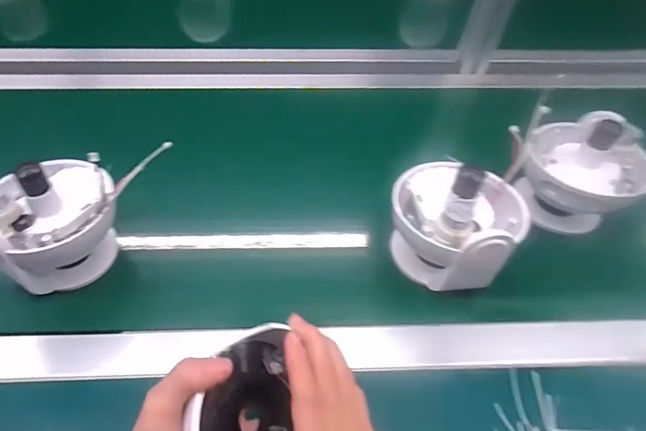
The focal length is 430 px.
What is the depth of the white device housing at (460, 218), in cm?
41.3
